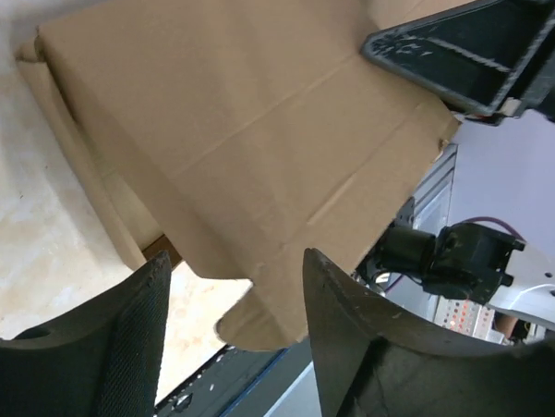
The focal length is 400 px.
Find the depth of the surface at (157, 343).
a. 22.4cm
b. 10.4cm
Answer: b
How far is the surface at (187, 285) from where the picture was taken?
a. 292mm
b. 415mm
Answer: a
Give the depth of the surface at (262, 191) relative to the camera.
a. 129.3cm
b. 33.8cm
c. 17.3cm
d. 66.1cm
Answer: c
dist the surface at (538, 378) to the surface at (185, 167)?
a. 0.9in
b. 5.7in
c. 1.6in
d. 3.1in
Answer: b
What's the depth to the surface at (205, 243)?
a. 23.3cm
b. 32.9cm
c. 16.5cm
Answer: c
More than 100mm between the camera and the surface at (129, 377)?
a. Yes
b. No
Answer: b
